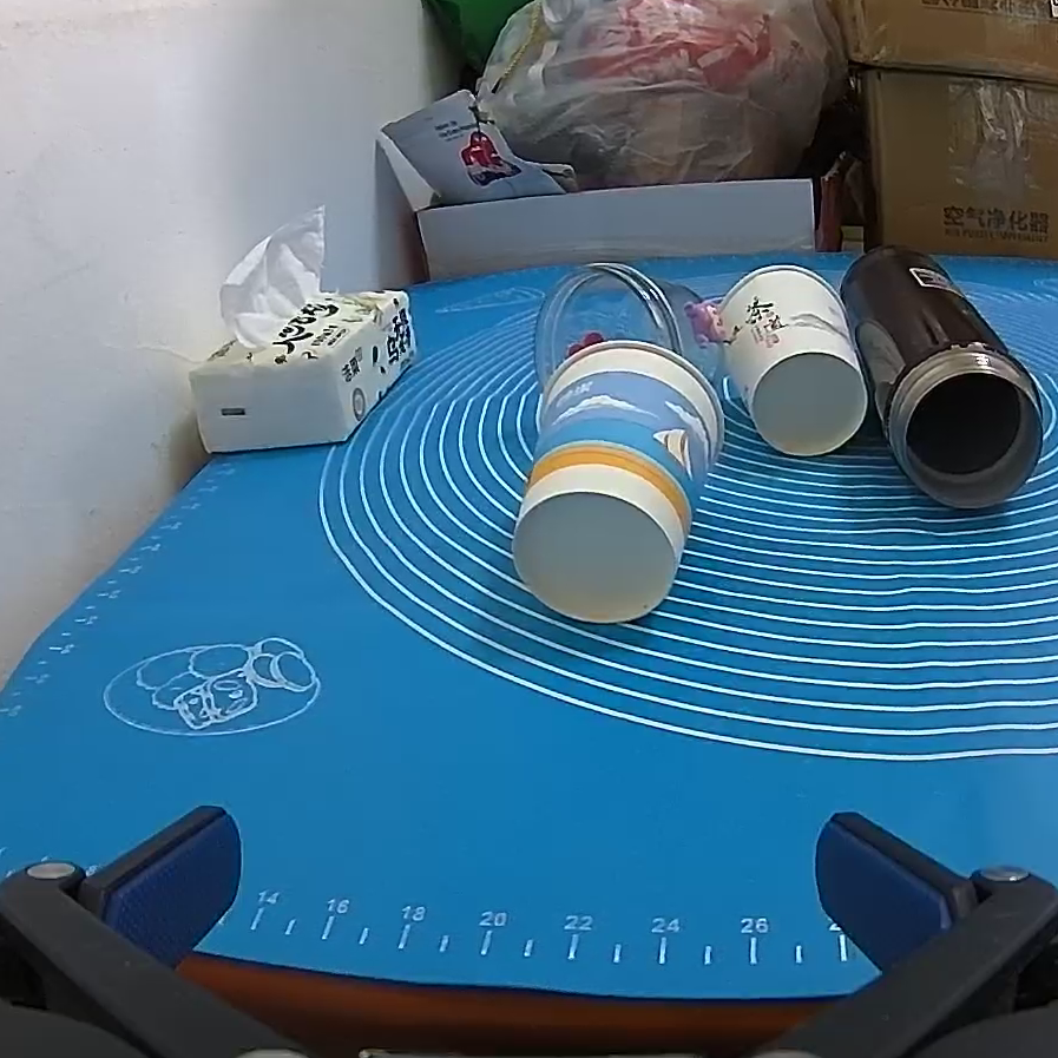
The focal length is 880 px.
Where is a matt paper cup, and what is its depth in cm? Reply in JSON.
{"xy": [628, 447], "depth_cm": 26.5}
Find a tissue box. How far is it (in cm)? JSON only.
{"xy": [313, 383], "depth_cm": 42.7}
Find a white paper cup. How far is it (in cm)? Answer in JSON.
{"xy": [792, 362], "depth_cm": 33.7}
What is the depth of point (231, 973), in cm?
18.5
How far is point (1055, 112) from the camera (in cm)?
60.5
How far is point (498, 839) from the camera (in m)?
0.211
